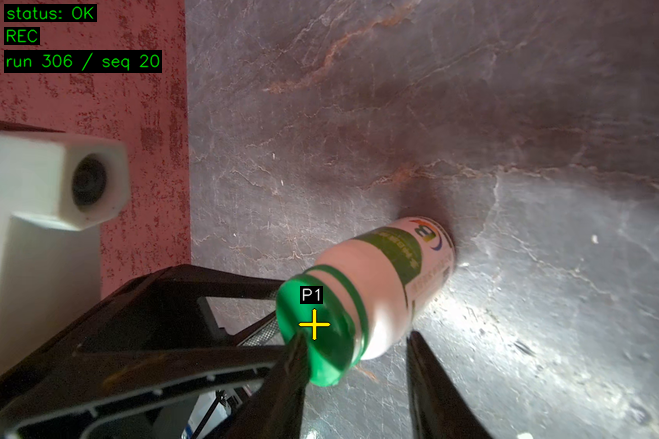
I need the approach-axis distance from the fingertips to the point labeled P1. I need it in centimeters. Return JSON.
{"value_cm": 0.7}
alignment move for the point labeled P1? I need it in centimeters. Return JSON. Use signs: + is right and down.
{"right_cm": -1.3, "down_cm": -0.5}
